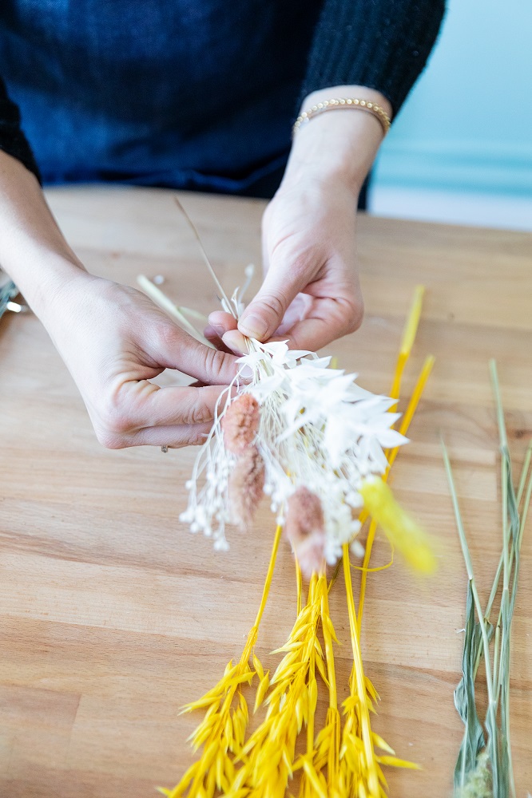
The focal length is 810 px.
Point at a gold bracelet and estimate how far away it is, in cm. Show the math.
Pixel: (346, 104)
Edges: (297, 117), (384, 110)
Size in the image = √((384 - 297)² + (117 - 110)²) = 87 px
Real size ≈ 6.0 cm
Distance = focal length × real size / size in the image = 810 × 6.0 / 87 = 55.9 cm
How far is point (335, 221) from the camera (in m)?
0.50
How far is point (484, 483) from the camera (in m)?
0.51
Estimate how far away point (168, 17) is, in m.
0.58
